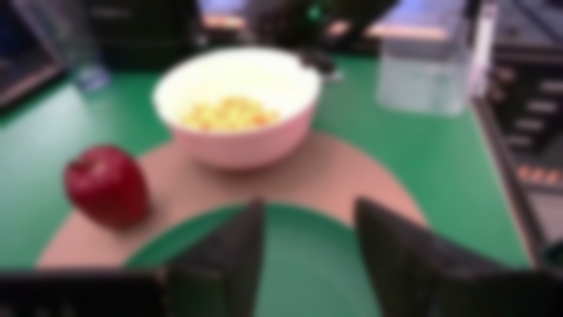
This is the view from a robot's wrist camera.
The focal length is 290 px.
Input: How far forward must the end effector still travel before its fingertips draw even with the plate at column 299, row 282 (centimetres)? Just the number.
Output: 9.2
